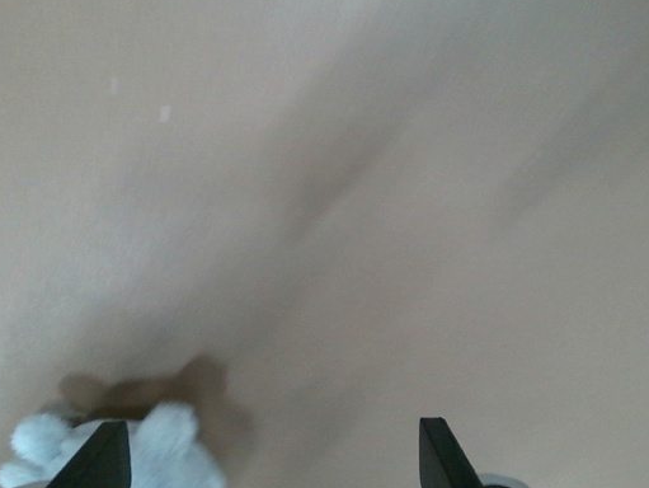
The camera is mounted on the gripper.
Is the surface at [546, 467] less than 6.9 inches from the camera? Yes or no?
No.

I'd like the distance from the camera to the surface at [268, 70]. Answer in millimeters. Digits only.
207

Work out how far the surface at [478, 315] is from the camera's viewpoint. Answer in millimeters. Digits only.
248

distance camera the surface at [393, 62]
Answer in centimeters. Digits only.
21

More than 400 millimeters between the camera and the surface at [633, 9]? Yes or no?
No.

